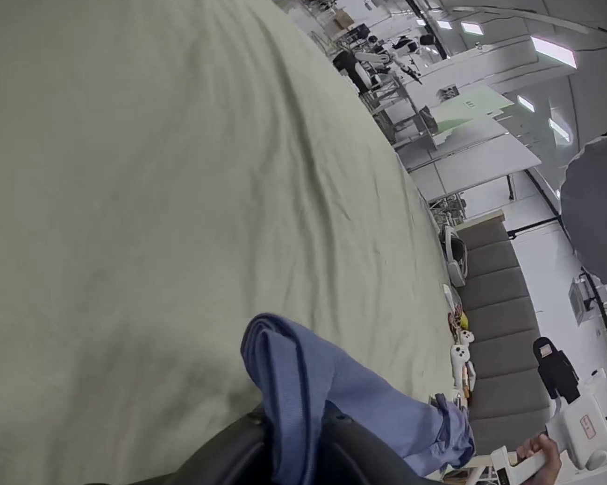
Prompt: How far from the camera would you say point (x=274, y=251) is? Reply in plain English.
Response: 224 mm or so.

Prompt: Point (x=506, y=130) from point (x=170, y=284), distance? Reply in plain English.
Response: That's roughly 4159 mm.

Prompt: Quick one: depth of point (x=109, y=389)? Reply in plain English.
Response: 90 mm.

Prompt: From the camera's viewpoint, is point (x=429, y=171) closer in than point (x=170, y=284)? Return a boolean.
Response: false

